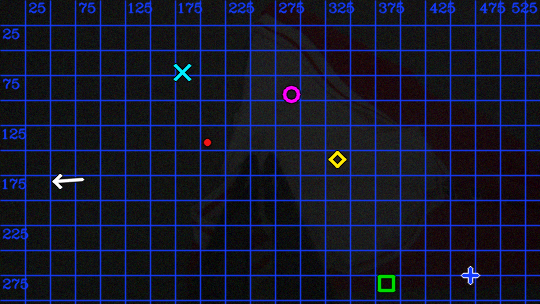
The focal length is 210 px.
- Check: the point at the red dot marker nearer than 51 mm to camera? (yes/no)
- no
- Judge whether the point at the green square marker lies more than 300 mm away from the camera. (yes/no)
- no
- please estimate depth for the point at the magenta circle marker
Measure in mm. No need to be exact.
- Roughly 144 mm from the viewpoint.
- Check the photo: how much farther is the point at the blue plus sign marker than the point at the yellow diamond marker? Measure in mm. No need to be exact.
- 43 mm more distance.
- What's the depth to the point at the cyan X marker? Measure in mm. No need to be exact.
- It's roughly 132 mm from the lens.
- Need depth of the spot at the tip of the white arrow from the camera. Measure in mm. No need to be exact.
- The camera is 97 mm from the spot at the tip of the white arrow.
